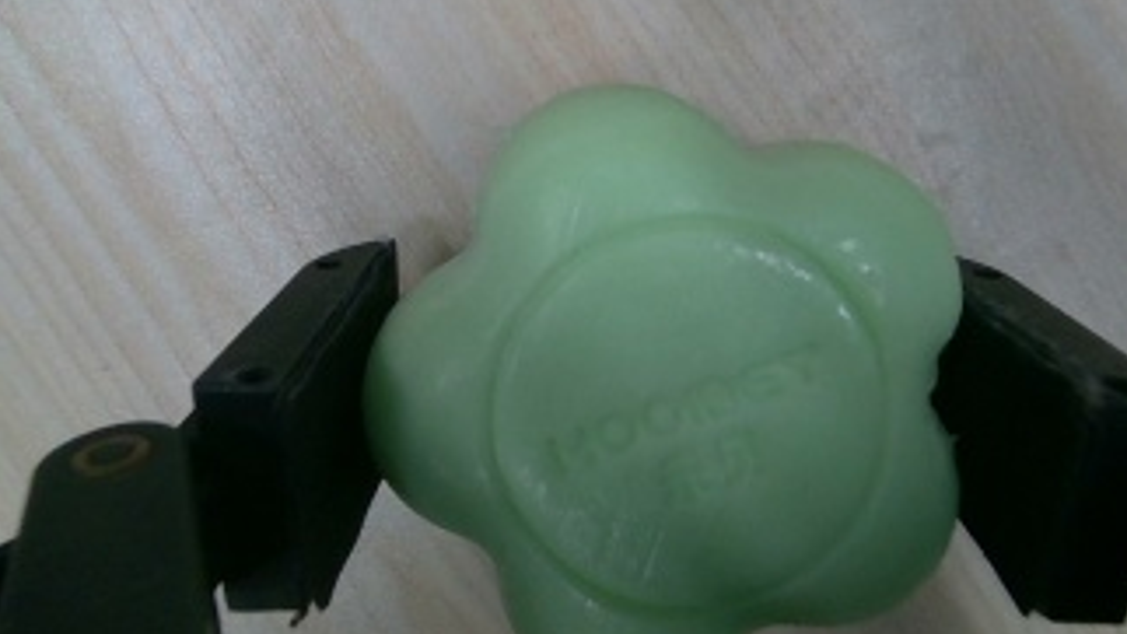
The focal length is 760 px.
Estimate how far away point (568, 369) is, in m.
0.07
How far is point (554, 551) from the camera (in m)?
0.07
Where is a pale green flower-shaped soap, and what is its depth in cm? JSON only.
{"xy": [649, 418], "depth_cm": 6.7}
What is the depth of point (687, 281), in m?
0.07
